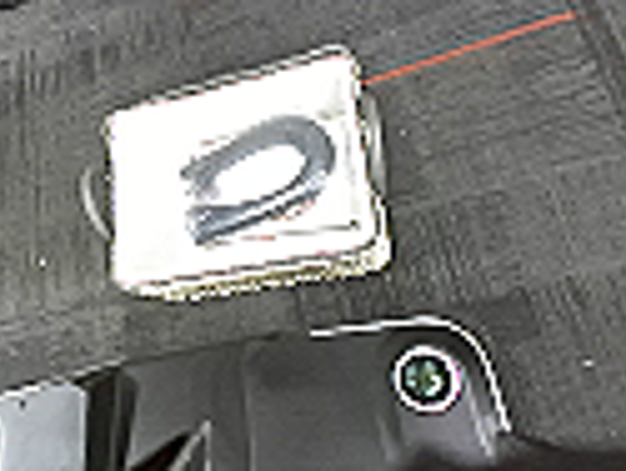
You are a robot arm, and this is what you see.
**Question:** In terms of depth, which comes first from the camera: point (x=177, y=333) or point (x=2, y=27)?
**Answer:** Point (x=177, y=333).

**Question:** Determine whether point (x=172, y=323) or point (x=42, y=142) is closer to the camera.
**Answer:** Point (x=172, y=323).

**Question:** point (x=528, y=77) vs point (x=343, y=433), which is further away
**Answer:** Point (x=528, y=77).

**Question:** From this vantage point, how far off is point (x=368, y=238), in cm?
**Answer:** 53.4 centimeters.

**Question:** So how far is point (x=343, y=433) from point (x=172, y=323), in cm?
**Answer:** 45.3 centimeters.

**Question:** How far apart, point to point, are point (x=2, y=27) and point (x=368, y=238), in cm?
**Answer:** 109.8 centimeters.

